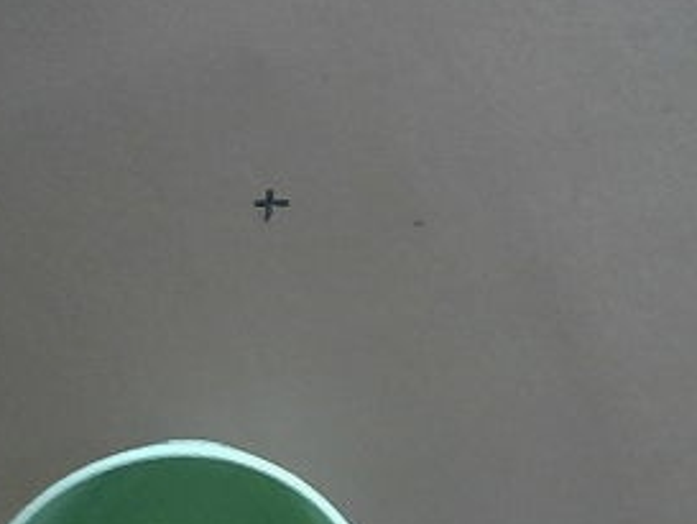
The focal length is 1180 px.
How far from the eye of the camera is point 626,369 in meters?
0.303

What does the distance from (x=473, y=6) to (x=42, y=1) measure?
0.109m

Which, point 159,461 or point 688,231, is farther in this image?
point 688,231

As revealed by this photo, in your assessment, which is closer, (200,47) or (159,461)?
(159,461)

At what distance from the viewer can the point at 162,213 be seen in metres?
0.291

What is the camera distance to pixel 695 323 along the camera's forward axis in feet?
1.000

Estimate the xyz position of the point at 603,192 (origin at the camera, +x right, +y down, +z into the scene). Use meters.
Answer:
(0.064, -0.018, 0.303)

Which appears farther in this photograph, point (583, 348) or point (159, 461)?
point (583, 348)

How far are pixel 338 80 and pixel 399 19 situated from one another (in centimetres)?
2.2

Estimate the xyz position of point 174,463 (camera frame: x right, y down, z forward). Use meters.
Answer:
(-0.036, 0.042, 0.249)

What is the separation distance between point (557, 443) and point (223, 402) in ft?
0.272

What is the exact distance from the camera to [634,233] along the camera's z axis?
304 millimetres

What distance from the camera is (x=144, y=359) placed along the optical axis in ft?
0.951

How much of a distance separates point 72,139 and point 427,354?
10.3 cm

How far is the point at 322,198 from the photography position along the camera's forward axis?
0.968ft

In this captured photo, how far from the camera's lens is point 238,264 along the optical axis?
0.960ft

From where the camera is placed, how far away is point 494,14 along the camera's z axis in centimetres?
30.0

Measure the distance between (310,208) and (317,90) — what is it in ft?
0.098

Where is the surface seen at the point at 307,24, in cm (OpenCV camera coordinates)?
(-1.0, -6.0, 29.5)

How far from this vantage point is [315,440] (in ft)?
0.965

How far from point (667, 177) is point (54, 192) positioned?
0.505 ft
